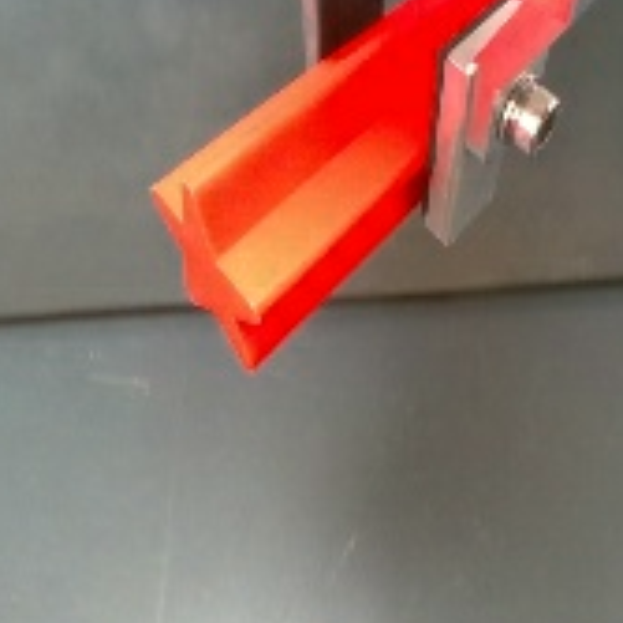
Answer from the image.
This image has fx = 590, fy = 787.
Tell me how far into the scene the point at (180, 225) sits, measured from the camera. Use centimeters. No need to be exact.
12 centimeters
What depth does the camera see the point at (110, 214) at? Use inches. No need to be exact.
11 inches
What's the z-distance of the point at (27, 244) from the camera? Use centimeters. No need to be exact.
29 centimeters
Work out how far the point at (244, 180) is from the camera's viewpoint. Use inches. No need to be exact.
5 inches
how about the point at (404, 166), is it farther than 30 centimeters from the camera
no
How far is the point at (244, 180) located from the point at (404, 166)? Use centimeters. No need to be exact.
4 centimeters
